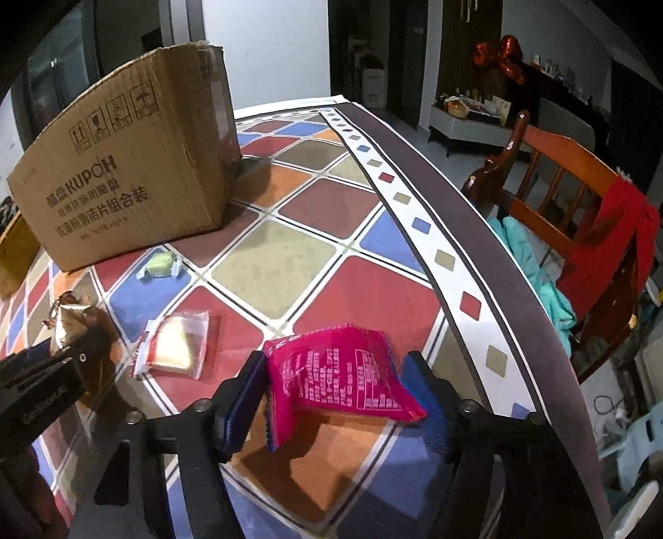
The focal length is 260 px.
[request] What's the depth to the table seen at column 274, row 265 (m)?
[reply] 0.162
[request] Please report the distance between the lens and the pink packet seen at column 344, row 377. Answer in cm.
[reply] 9.1
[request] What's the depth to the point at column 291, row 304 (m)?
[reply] 0.143
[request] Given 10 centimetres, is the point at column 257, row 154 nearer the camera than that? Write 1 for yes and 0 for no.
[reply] 0
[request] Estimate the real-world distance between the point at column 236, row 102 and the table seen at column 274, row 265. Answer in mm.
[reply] 1285
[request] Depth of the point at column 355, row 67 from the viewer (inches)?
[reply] 94.5
